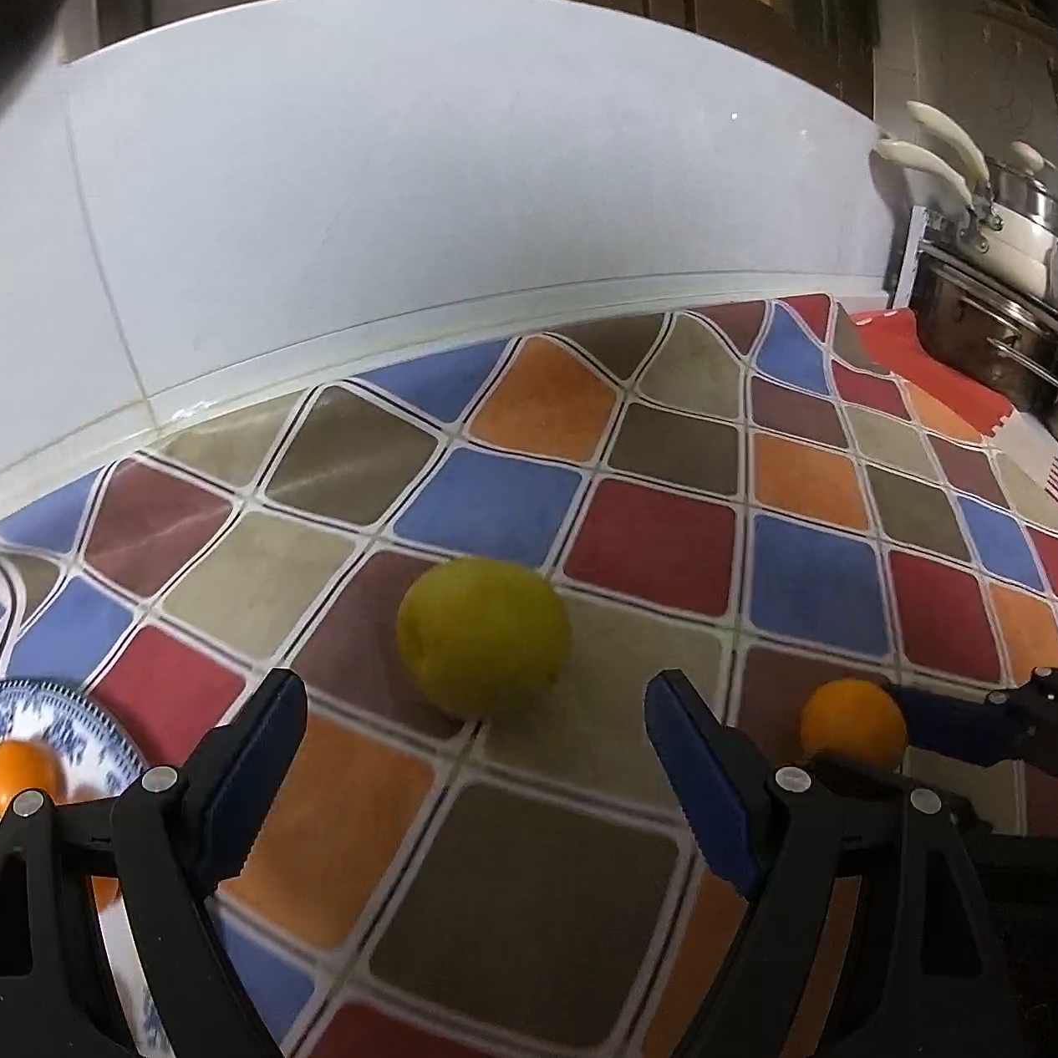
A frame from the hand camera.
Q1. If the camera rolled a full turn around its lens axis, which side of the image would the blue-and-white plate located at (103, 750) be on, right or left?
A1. left

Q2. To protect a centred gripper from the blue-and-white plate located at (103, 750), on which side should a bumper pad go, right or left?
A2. left

